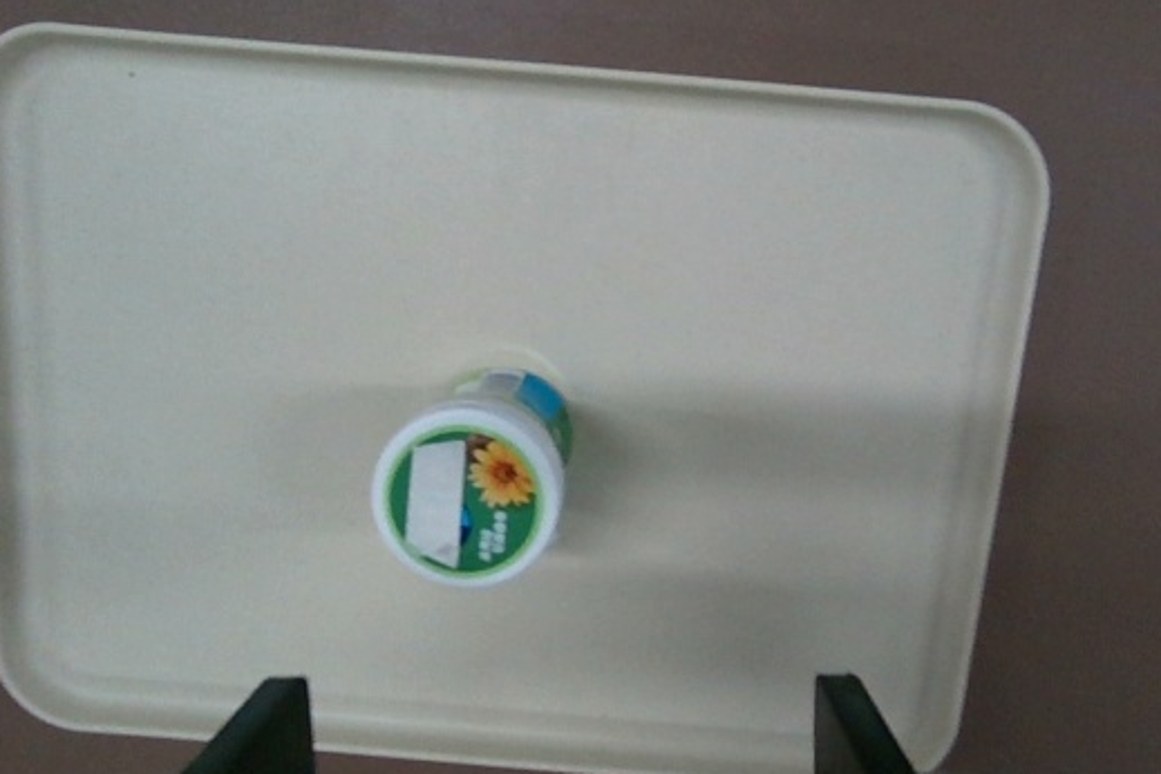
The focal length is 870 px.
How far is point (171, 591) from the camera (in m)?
0.342
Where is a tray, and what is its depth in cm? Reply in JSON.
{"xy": [166, 209], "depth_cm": 31.4}
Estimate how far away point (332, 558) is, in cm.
33.9
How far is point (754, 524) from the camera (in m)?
0.335
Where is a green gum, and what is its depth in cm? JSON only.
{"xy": [470, 497], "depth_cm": 24.7}
